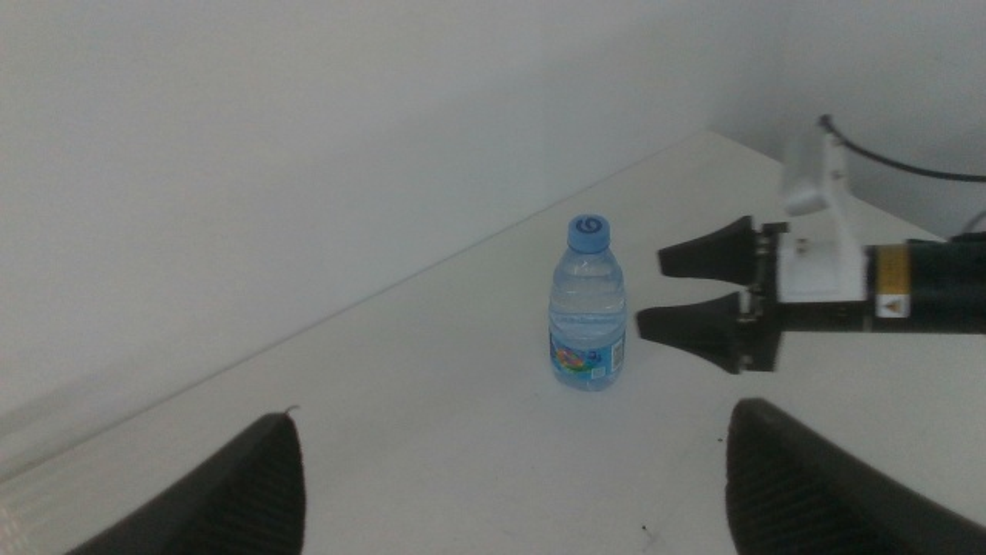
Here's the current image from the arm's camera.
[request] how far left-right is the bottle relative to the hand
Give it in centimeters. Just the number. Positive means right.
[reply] +6.9
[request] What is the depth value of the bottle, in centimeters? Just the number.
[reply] 53.5
